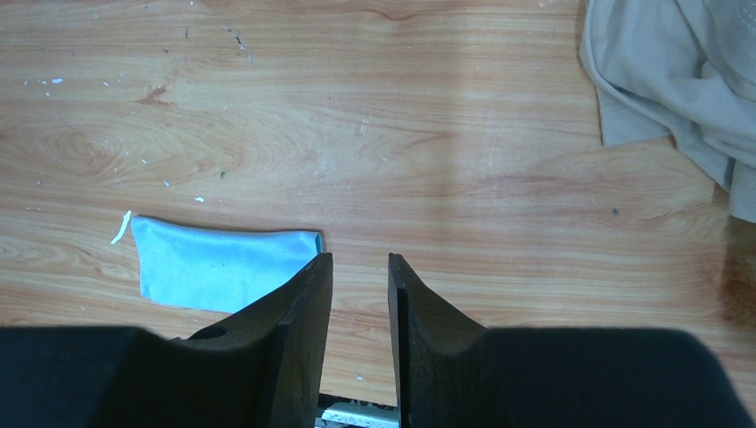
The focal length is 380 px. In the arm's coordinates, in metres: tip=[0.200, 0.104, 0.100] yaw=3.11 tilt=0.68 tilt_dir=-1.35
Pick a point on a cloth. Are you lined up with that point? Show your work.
Cloth: at (209, 269)
Spot straight below the gripper: (393, 214)
Offset right in the picture ≈ -0.131 m
Offset up in the picture ≈ -0.044 m
Picture right, in the arm's axes = (cos(yaw), sin(yaw)) = (cos(3.11), sin(3.11)) = (-1.000, 0.032)
Picture up, in the arm's axes = (-sin(yaw), cos(yaw)) = (-0.032, -1.000)
Move = offset right · picture right + offset up · picture up = -0.131 · (-1.000, 0.032) + (-0.044) · (-0.032, -1.000) = (0.132, 0.040) m
Target = tip + move = (0.200, 0.104) + (0.132, 0.040) = (0.332, 0.144) m
Distance to move = √(0.132² + 0.040²) = 0.138 m
Lined up (within 0.02 m)? 0.138 ≥ 0.02, so no
